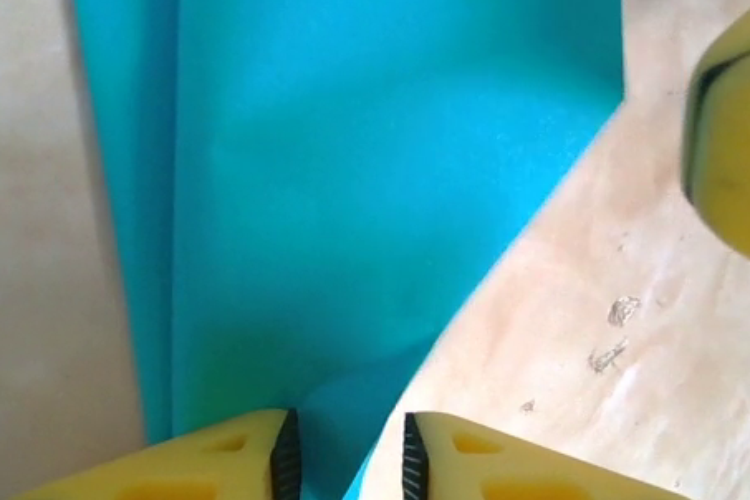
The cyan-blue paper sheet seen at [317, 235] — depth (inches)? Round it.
About 3 in.

